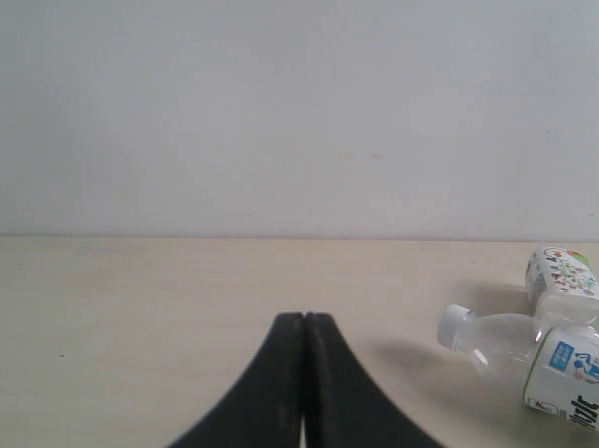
TCP lateral offset to the white patterned label at <563, 283> ... Right by 24 centimetres.
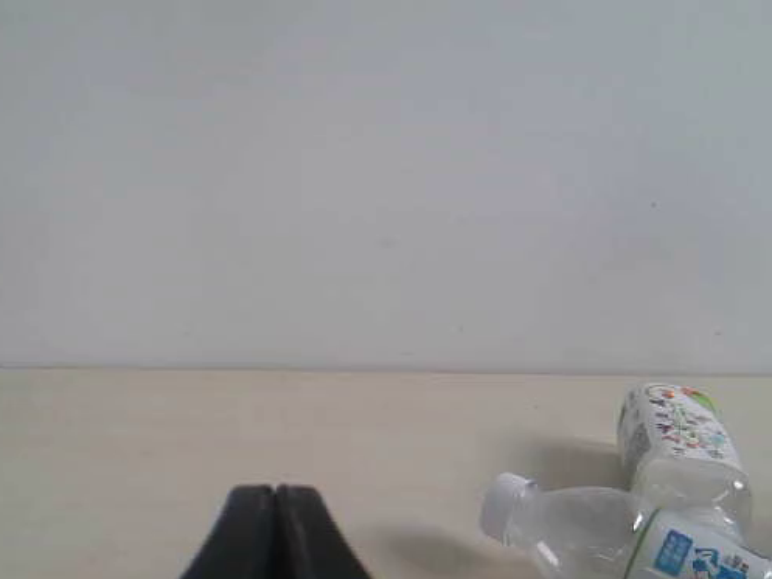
TCP lateral offset to the bottles at <626, 550> ... Right by 17 centimetres.
